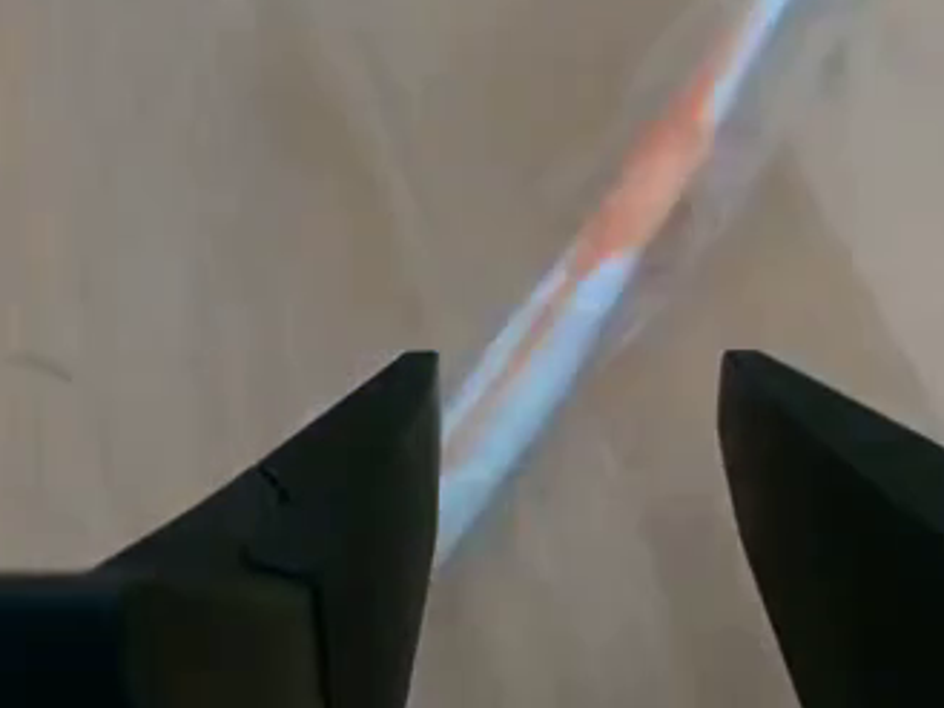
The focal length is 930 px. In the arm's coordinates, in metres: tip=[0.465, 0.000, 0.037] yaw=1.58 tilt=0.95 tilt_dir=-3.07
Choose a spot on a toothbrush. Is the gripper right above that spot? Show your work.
Toothbrush: pixel (506, 399)
Where the gripper would land: (581, 480)
Gap right in the image ≈ -0.011 m
Gap up in the image ≈ 0.013 m
Image right, in the arm's axes = (cos(yaw), sin(yaw)) = (cos(1.58), sin(1.58)) = (-0.009, 1.000)
Image up, in the arm's axes = (-sin(yaw), cos(yaw)) = (-1.000, -0.009)
Move = gap right × image right + gap up × image up = -0.011 × (-0.009, 1.000) + 0.013 × (-1.000, -0.009) = (-0.013, -0.011) m
New position = tip + move = (0.465, 0.000) + (-0.013, -0.011) = (0.452, -0.011) m
Length of the move = √((-0.013)² + (-0.011)²) = 0.017 m
Lined up (within 0.02 m)? 0.017 < 0.02, so yes
